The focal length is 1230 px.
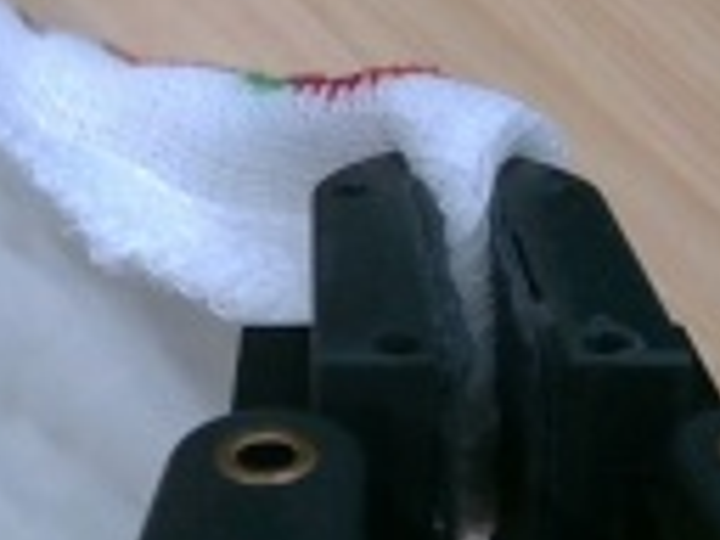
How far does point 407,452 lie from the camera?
0.252 feet

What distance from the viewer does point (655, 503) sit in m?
0.073

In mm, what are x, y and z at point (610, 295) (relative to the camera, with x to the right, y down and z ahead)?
(17, 2, 82)

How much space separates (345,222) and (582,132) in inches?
10.52

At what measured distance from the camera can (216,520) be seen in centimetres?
6.5

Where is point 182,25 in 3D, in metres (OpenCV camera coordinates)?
(-0.050, -0.070, 0.343)

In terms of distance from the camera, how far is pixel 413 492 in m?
0.077

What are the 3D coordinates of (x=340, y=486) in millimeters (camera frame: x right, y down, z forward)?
(-1, 12, 68)

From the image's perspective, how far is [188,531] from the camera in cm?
6.4

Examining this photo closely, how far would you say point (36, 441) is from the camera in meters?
0.248

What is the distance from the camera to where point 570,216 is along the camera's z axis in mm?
94

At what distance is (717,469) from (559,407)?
10mm

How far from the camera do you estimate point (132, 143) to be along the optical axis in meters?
0.145

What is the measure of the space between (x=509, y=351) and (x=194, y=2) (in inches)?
11.05

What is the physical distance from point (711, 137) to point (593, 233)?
0.286 metres

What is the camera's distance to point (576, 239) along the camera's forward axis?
9.0 centimetres

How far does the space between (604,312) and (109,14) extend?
0.283 meters
